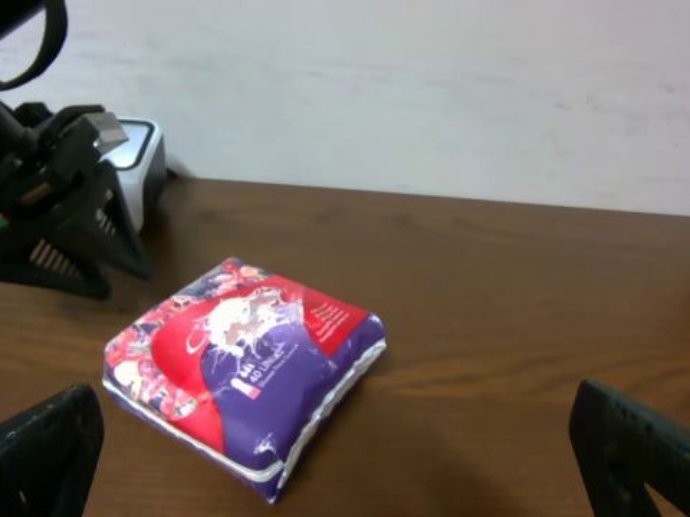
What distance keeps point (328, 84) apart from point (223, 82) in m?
0.123

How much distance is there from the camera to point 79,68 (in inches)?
20.77

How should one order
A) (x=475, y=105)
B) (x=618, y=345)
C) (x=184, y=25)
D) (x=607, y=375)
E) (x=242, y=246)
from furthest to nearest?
1. (x=475, y=105)
2. (x=184, y=25)
3. (x=242, y=246)
4. (x=618, y=345)
5. (x=607, y=375)

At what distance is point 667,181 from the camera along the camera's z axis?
618mm

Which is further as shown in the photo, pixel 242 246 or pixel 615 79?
pixel 615 79

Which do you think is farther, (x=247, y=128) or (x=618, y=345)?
(x=247, y=128)

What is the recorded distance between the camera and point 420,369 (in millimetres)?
341

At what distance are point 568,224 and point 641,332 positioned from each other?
0.663ft

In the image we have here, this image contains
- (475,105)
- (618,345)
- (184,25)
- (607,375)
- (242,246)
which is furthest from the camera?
(475,105)

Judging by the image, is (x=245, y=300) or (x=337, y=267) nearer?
(x=245, y=300)

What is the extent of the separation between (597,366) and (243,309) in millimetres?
269

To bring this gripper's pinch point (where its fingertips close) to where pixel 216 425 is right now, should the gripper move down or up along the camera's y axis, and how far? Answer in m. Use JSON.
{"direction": "down", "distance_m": 0.049}

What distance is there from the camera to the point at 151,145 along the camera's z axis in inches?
18.48

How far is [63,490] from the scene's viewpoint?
0.080 meters

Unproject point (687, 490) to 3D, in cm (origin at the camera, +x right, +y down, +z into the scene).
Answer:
(4.9, 3.3, 6.8)

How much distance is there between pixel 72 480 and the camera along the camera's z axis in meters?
0.081

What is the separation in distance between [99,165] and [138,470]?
17.7cm

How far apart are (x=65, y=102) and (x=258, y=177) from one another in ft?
0.807

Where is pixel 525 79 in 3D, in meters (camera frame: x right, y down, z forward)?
(0.210, -0.209, 0.548)

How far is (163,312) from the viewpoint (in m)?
0.280

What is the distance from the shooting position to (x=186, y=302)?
289 millimetres

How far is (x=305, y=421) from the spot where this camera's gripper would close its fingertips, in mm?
153

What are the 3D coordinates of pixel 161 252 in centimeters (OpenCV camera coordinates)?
(-17.7, -0.6, 44.4)

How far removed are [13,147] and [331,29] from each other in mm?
374

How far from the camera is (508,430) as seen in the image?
30.1 centimetres

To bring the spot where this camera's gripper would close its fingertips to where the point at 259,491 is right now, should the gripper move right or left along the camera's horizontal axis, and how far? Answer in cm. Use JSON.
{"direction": "left", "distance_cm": 3.9}

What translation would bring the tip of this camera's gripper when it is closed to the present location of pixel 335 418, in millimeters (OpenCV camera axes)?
(-3, 67, 201)
